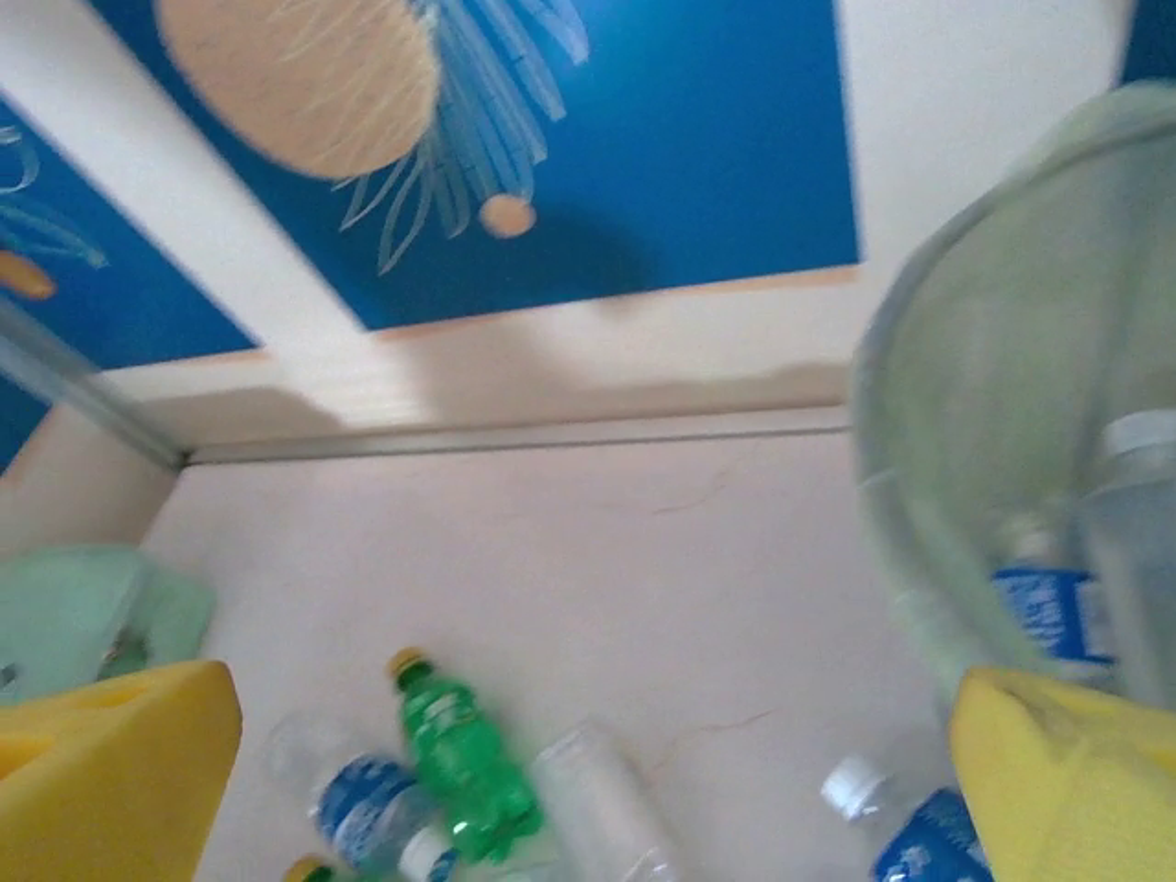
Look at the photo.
Prompt: To get to the green bottle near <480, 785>, must the blue label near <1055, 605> move right or left in the picture?
Response: left

Prompt: Would the green bottle be narrow enough to fit between fingers spread 0.9 inches apart? Yes or no?
Response: no

Prompt: Which side of the white cap near <855, 780> is the green bottle on in the image, left or right?
Response: left

Prompt: Image-space vertical direction needed to move the green bottle onto the blue label: up or down?
Response: up

Prompt: To put the white cap near <855, 780> at the blue label, which way in the frame must it move? Answer with up or down.
Response: up

